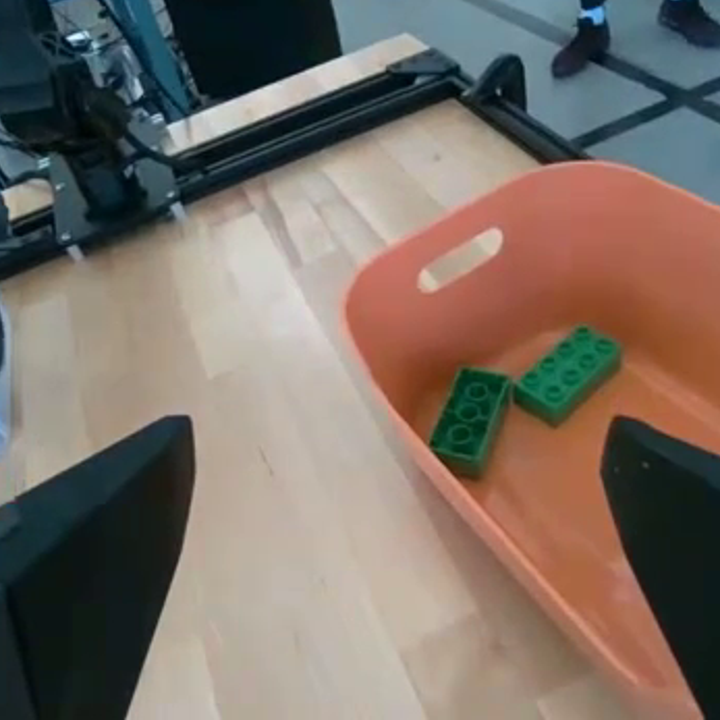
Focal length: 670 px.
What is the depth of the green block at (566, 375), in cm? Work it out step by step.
Actual size ≈ 6.8 cm
Edges: (528, 411), (607, 338)
Apparent size = √((607 − 528)² + (411 − 338)²) = 108 px
Distance from the camera = focal length × actual size / apparent size = 670 × 6.8 / 108 = 42.2 cm
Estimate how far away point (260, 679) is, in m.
0.334
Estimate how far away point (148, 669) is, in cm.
35.0
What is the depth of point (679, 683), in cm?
29.2
